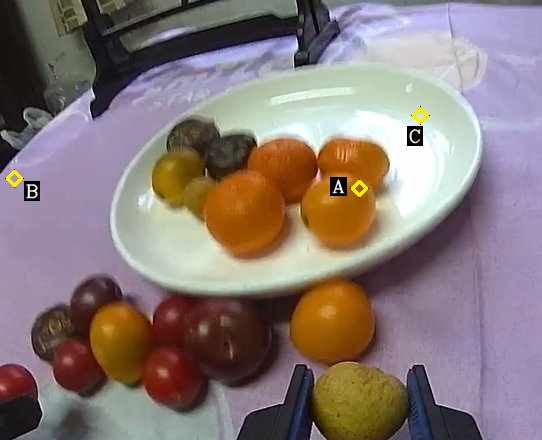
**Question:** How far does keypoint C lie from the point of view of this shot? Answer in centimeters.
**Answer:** ~29.2 centimeters

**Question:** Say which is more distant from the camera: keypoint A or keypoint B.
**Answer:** Keypoint B

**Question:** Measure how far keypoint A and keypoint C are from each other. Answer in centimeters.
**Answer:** ~12.3 centimeters

